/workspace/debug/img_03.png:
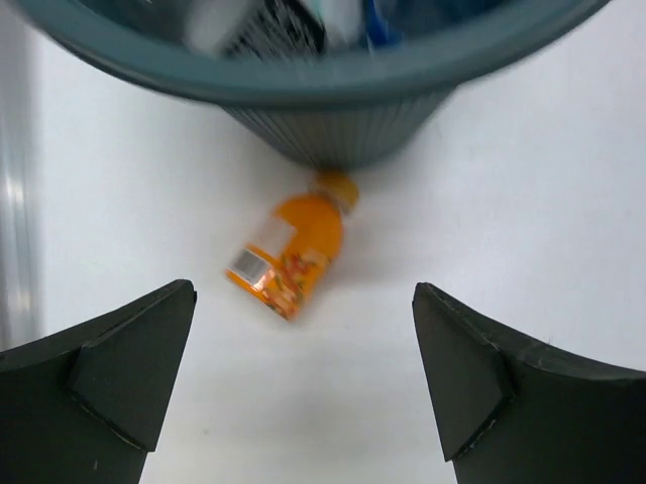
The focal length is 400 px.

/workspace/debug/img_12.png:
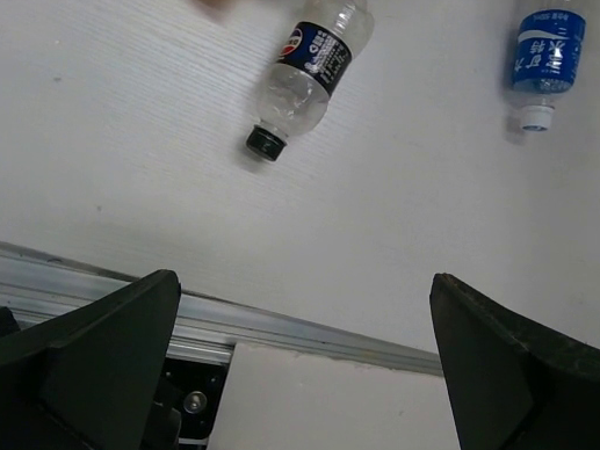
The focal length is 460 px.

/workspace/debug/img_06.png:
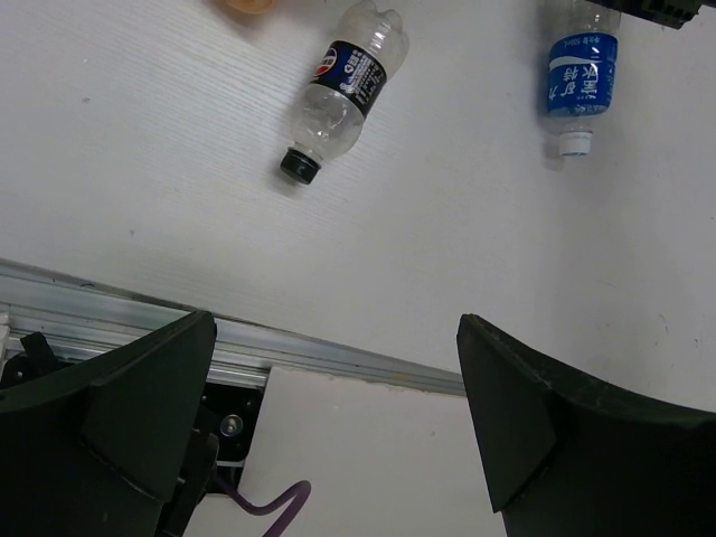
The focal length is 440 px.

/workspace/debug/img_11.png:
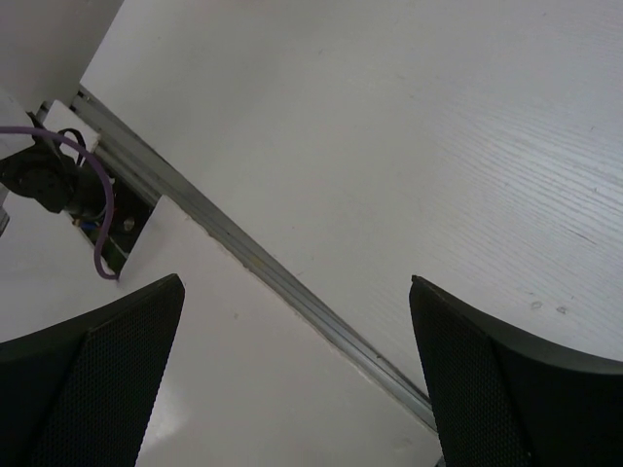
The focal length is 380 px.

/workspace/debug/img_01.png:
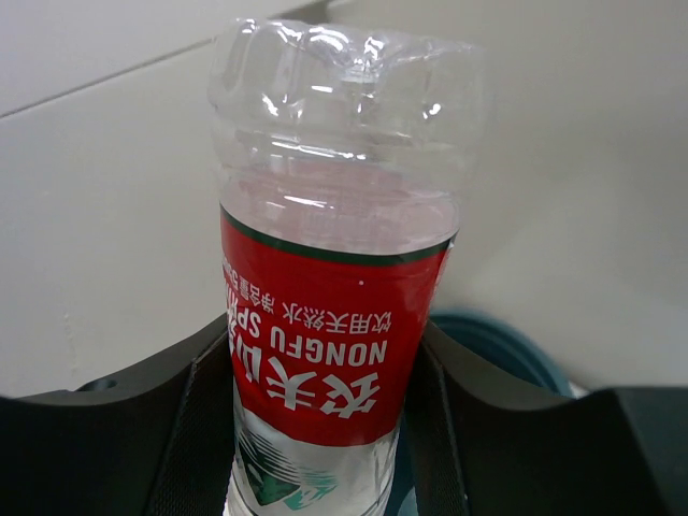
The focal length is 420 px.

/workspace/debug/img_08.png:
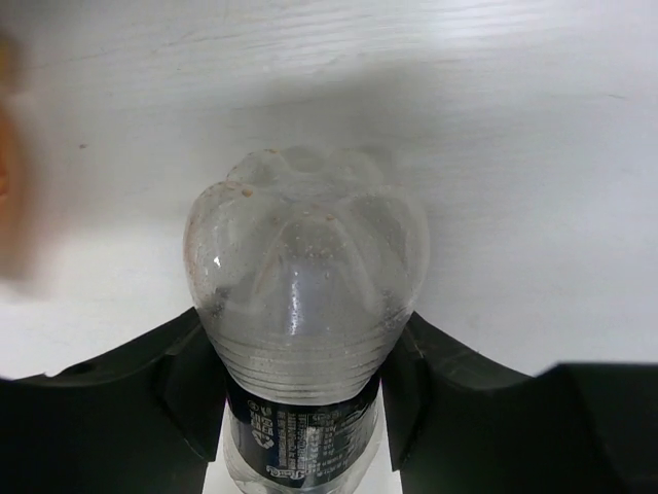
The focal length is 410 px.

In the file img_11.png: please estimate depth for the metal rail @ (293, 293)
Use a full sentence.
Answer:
The depth of the metal rail @ (293, 293) is 0.358 metres.
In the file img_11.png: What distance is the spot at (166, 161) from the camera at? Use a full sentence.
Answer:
The z-distance from the camera to the spot at (166, 161) is 0.495 metres.
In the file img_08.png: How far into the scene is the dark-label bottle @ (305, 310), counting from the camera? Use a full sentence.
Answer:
Seen from the camera, the dark-label bottle @ (305, 310) lies at a depth of 0.102 metres.
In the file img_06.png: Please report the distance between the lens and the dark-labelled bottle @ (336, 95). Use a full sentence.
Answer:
From where the picture was taken, the dark-labelled bottle @ (336, 95) is about 0.343 metres away.
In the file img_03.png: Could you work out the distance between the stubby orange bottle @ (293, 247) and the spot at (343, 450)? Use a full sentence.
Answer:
The stubby orange bottle @ (293, 247) and the spot at (343, 450) sit about 0.186 metres from each other.
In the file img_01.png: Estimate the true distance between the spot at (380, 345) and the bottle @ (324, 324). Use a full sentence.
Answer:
The distance from the spot at (380, 345) to the bottle @ (324, 324) is 0.014 metres.
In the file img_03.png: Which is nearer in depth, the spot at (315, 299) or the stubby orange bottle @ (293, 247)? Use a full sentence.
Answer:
In the depth comparison of the spot at (315, 299) and the stubby orange bottle @ (293, 247), the closer one is the stubby orange bottle @ (293, 247).
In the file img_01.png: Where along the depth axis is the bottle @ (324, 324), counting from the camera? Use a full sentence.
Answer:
Seen from the camera, the bottle @ (324, 324) lies at a depth of 0.085 metres.
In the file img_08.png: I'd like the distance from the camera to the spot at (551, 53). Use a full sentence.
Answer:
By my estimate, the spot at (551, 53) is 0.120 metres from the camera.
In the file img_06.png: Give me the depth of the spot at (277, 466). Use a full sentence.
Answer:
The distance from the camera to the spot at (277, 466) is 0.415 metres.
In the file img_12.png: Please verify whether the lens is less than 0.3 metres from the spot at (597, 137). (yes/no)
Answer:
No
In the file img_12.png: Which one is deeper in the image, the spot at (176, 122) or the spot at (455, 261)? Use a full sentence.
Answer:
Of the spot at (455, 261) and the spot at (176, 122), the camera is farther from the spot at (455, 261).
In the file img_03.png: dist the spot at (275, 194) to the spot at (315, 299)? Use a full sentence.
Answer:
distance from the spot at (275, 194) to the spot at (315, 299) is roughly 0.098 metres
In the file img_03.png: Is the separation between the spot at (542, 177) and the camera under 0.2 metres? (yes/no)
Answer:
No
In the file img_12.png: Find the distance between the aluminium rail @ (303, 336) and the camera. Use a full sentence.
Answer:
The z-distance from the camera to the aluminium rail @ (303, 336) is 0.442 metres.
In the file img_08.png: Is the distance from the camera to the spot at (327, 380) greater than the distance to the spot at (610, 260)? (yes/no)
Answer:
No
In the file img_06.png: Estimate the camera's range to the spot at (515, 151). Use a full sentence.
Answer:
Measured from the camera, the spot at (515, 151) is 0.476 metres away.
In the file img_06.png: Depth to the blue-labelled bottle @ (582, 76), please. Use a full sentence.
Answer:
The distance between the lens and the blue-labelled bottle @ (582, 76) is 0.433 metres.
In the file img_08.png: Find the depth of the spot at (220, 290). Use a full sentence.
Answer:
By my estimate, the spot at (220, 290) is 0.114 metres from the camera.
